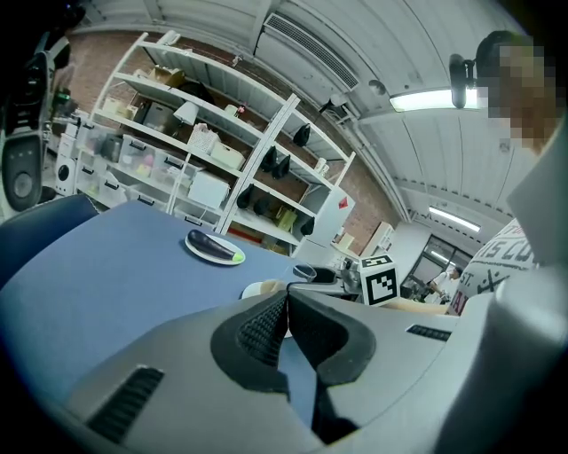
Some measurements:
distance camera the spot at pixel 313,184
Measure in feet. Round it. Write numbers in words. Seven feet.
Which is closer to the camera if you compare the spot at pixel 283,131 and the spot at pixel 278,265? The spot at pixel 278,265.
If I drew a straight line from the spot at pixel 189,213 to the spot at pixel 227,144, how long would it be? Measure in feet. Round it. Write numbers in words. Three feet.
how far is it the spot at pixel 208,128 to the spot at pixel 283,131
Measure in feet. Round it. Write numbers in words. Three feet.
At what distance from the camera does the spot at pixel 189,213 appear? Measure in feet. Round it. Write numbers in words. Four feet.
